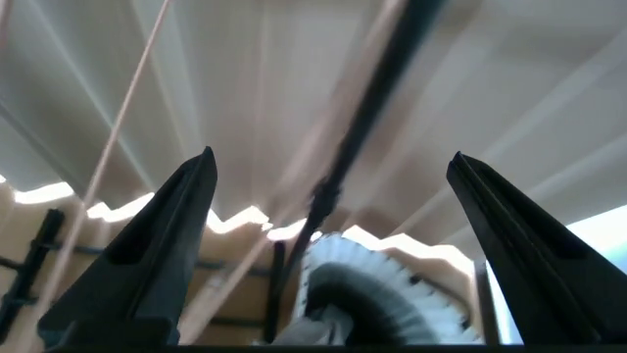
What distance separates the surface at (586, 62) from the camera? (in centimetres) Tell me briefly.
Around 52.3cm.
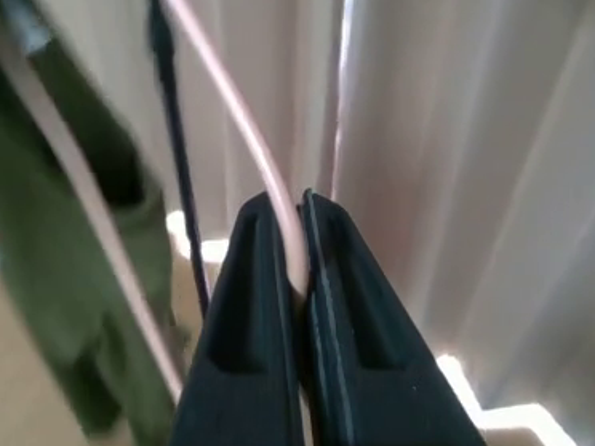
What distance separates the surface at (586, 115) from the camera? (in centimetres) Tell me briefly.
Around 64.9cm.
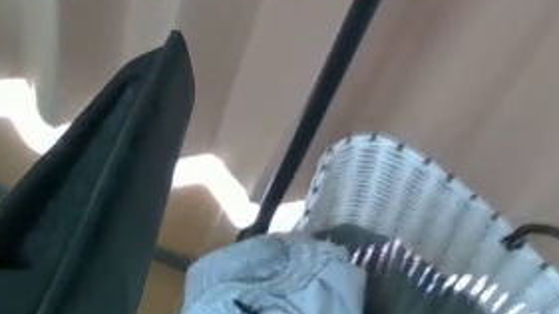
What distance separates the surface at (273, 42) from the camera? (in centimetres) Tell me briefly.
Around 93.0cm.
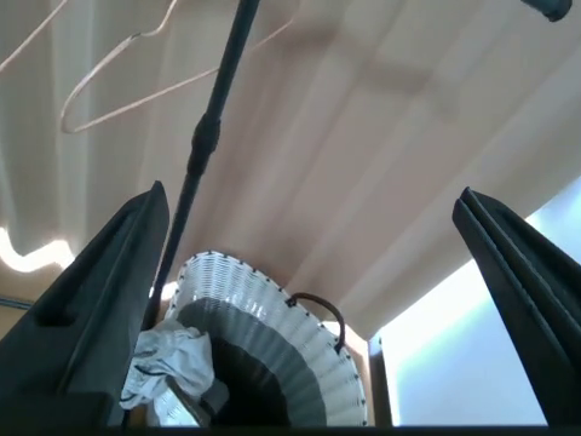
What distance separates the surface at (78, 133) from the camera? (in centimetres) Tell me briefly.
Around 81.0cm.
